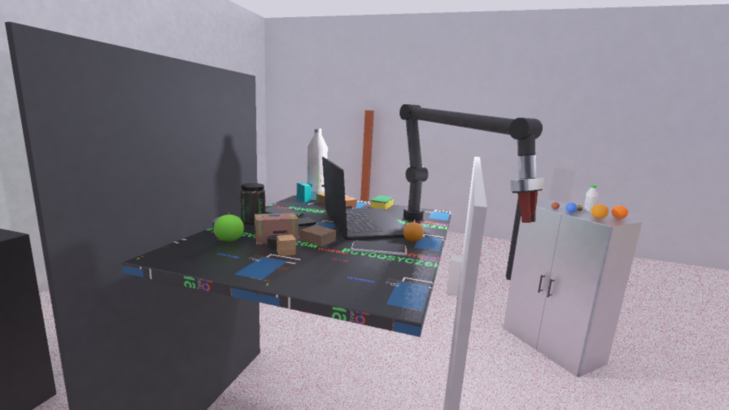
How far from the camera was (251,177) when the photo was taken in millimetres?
1738

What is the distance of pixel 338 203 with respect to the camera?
113.8cm

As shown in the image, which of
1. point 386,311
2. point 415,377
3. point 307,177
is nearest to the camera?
point 386,311

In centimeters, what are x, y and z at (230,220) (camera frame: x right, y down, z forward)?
(-37.6, 4.5, 101.0)

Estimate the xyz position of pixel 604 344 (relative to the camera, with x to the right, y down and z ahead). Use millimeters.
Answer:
(1340, 781, 2011)

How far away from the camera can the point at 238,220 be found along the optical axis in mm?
1029

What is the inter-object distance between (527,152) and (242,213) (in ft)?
2.93

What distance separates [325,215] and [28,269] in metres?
1.27

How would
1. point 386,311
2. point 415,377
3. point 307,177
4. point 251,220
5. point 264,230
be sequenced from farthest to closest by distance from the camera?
point 415,377 → point 307,177 → point 251,220 → point 264,230 → point 386,311

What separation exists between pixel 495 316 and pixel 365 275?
202.3 centimetres

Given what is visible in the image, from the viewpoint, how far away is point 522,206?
97.6 cm

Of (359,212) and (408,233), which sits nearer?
(408,233)

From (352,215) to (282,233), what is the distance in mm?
360

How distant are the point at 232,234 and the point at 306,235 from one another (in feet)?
0.68

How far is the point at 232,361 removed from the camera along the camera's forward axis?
176.9 cm

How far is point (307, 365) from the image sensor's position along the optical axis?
194.1 cm

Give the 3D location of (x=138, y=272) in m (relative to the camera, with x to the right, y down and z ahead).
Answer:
(-0.538, 0.162, 0.856)

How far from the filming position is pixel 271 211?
4.452ft

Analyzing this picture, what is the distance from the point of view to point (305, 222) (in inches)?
48.68

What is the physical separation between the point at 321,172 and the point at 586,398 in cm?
173.6

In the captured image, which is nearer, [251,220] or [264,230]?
[264,230]

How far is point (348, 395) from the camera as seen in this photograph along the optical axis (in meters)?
1.75
